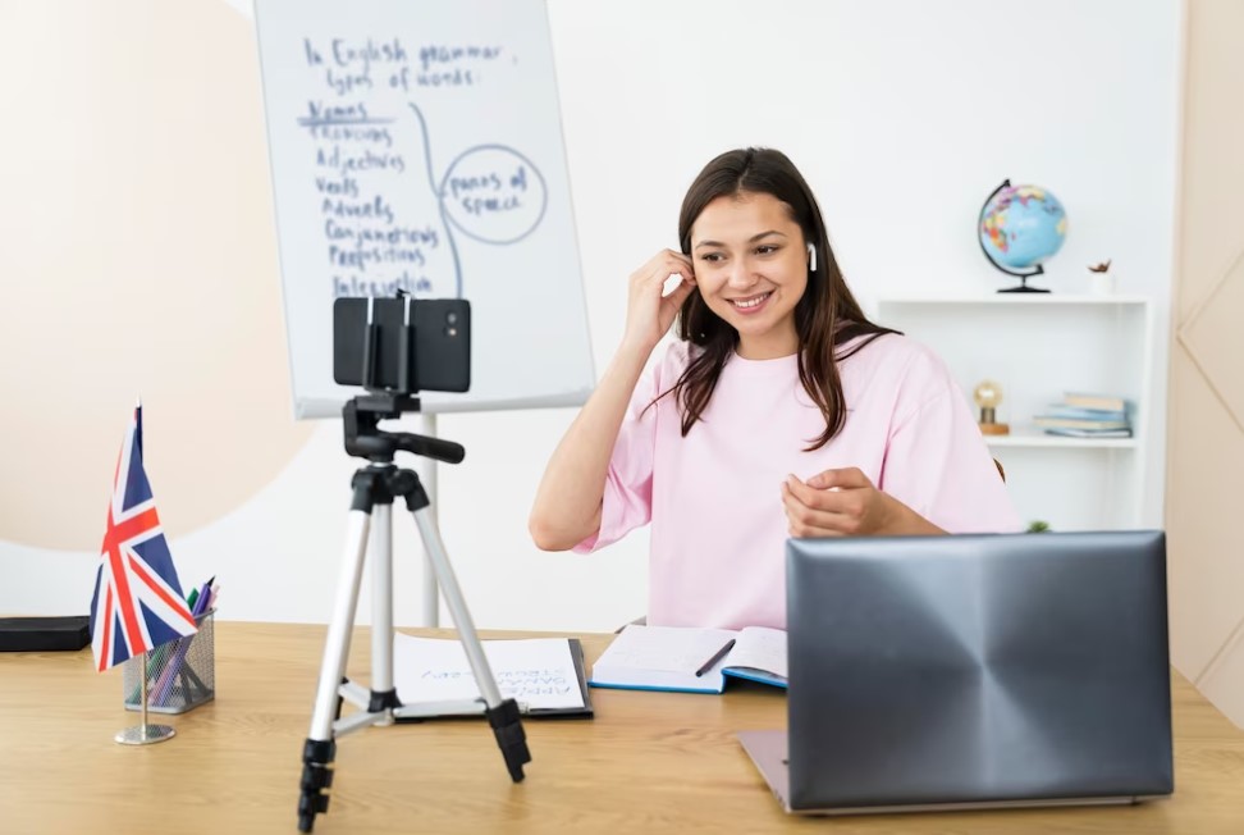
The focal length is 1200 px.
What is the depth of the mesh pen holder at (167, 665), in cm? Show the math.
Opposite edges: (200, 617), (200, 706)
Actual span ≈ 9.9 cm
Span in the image = 706 − 617 = 89 px
Distance = focal length × actual span / span in the image = 1200 × 9.9 / 89 = 133.5 cm
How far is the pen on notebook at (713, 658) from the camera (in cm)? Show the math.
Opposite edges: (695, 676), (736, 640)
Actual span ≈ 6.6 cm
Span in the image = √((736 − 695)² + (676 − 640)²) = 55 px
Distance = focal length × actual span / span in the image = 1200 × 6.6 / 55 = 144.0 cm
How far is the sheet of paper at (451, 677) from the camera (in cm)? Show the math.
Opposite edges: (395, 674), (585, 678)
Actual span ≈ 22.4 cm
Span in the image = √((585 − 395)² + (678 − 674)²) = 190 px
Distance = focal length × actual span / span in the image = 1200 × 22.4 / 190 = 141.5 cm
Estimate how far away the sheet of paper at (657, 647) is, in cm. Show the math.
Opposite edges: (594, 670), (736, 634)
Actual span ≈ 18.2 cm
Span in the image = √((736 − 594)² + (670 − 634)²) = 146 px
Distance = focal length × actual span / span in the image = 1200 × 18.2 / 146 = 149.6 cm
